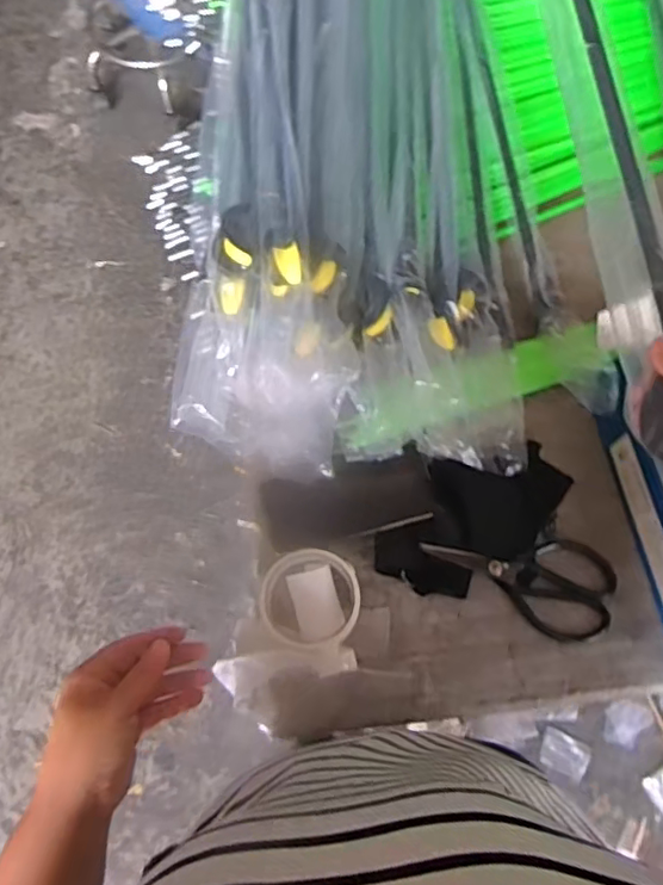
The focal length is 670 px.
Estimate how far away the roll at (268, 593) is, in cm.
60.2
